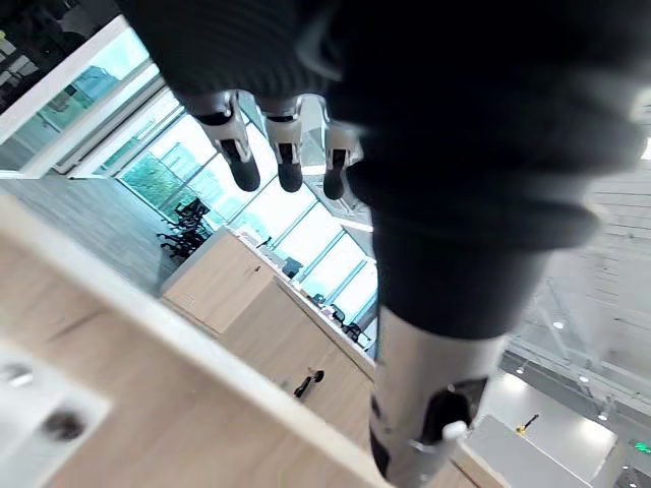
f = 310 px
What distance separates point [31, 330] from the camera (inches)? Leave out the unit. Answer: 3.0
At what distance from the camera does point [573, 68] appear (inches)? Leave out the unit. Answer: 1.3
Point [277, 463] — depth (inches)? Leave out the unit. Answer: 3.8
